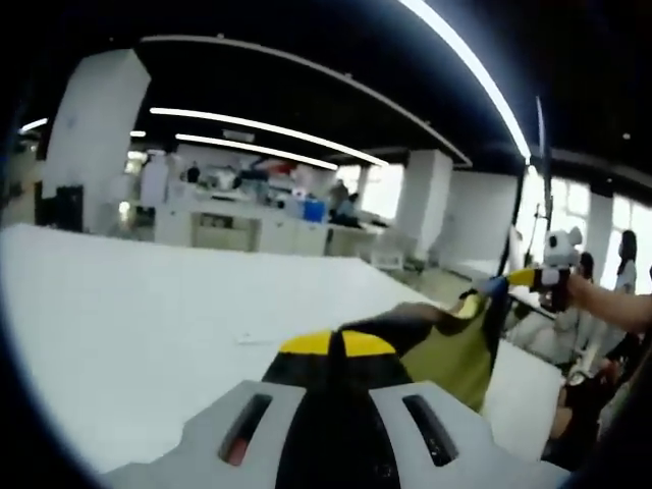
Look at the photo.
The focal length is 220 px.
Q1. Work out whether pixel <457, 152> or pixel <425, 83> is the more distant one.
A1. pixel <457, 152>

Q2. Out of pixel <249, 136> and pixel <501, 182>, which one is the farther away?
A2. pixel <249, 136>

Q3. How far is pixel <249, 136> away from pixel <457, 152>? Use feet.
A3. 17.0 feet

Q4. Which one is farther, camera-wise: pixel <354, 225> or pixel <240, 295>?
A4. pixel <354, 225>

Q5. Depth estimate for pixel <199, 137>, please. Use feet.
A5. 14.6 feet

